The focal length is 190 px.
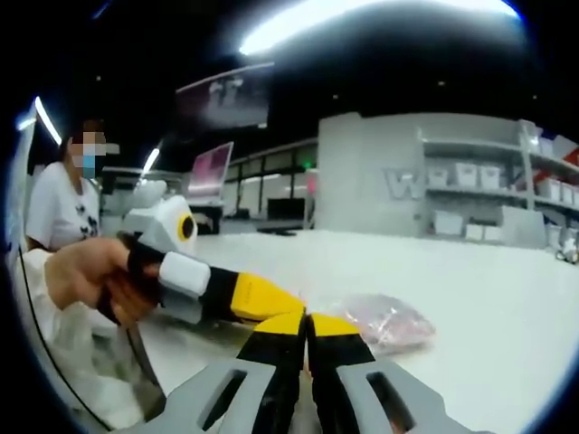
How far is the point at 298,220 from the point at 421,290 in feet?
9.734

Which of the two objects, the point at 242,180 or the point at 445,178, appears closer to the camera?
the point at 445,178

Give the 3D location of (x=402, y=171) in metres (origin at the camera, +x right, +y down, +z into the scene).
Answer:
(1.493, -0.806, 2.507)

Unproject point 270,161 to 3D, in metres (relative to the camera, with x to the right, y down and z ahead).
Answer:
(-0.769, -1.597, 4.565)

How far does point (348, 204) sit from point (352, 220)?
0.811ft

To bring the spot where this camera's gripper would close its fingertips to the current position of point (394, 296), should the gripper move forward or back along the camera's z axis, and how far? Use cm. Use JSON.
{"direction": "forward", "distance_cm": 10.2}

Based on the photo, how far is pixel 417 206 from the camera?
239.4 centimetres

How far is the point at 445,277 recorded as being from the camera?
28.9 cm

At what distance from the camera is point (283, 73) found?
2.178 meters

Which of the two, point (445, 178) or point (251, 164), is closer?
point (445, 178)

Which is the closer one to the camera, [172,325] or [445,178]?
[172,325]

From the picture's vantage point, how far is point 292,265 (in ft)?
1.278

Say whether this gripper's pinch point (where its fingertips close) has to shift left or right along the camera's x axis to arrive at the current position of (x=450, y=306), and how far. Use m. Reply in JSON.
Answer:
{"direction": "right", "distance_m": 0.178}

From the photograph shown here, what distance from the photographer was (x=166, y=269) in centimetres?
11.3

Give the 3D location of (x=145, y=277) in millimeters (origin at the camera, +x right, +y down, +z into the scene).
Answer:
(-127, 42, 113)

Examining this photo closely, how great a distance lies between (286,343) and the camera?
7.5cm

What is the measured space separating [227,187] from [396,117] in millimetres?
4865

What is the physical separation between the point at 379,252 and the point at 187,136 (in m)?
0.959

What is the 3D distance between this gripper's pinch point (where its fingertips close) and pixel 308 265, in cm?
27.0

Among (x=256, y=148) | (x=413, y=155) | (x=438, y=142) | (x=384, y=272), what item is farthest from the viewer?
(x=256, y=148)

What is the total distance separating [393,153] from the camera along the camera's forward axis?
8.391 ft

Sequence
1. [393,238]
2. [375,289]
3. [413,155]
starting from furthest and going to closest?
[413,155] → [393,238] → [375,289]

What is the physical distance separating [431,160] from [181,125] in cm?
287.2

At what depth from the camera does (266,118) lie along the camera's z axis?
2.127ft

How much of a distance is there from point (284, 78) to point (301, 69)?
1.140 ft

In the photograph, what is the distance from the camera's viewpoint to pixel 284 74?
220.5cm

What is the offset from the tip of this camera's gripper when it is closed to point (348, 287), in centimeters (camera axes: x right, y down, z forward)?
(5.9, 3.8, 14.6)
